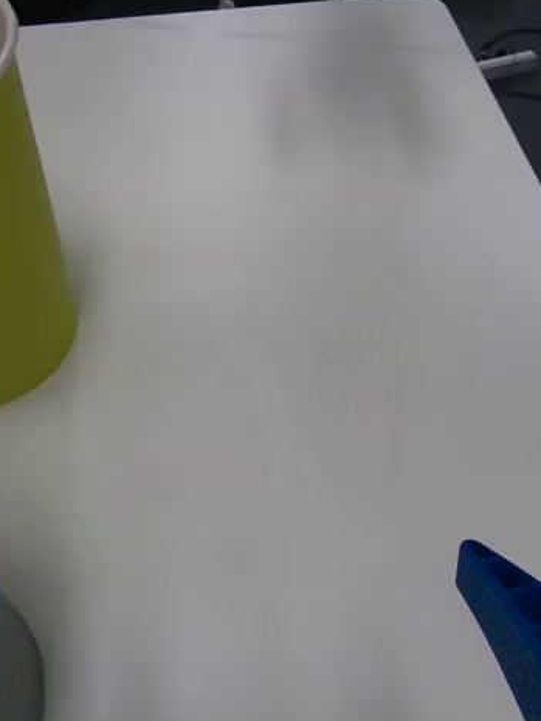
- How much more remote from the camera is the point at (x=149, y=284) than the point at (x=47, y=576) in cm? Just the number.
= 14.6
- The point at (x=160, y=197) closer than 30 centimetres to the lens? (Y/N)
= N
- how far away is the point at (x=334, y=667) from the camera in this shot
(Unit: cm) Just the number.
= 35.0
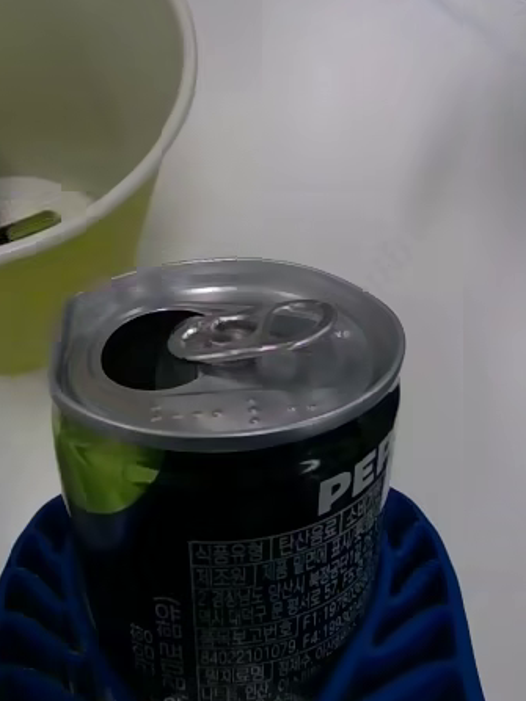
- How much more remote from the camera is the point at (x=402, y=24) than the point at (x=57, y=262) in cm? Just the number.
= 35.6
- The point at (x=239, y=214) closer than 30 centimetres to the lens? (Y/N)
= N
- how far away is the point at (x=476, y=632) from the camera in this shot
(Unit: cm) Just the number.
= 43.2
